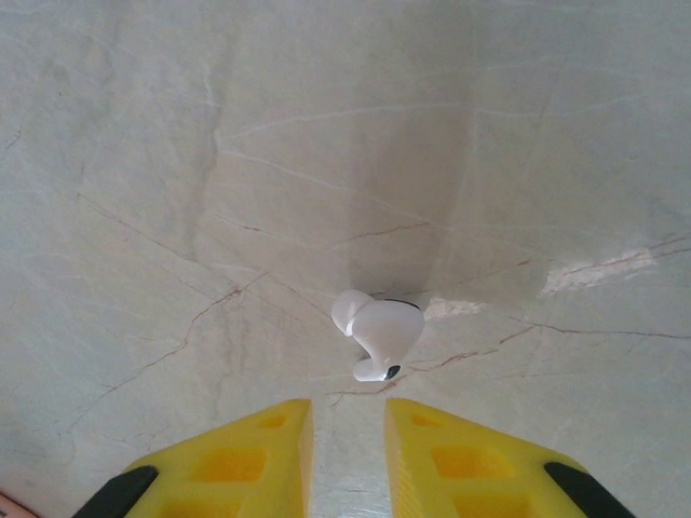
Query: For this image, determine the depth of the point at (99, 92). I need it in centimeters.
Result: 11.0 cm
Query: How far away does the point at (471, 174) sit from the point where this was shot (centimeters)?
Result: 8.9 cm
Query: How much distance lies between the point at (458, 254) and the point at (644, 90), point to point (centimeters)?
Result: 4.6 cm
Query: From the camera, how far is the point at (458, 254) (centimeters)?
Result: 9.9 cm
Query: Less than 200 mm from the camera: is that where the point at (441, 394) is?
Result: yes
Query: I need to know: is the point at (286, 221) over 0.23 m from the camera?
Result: no
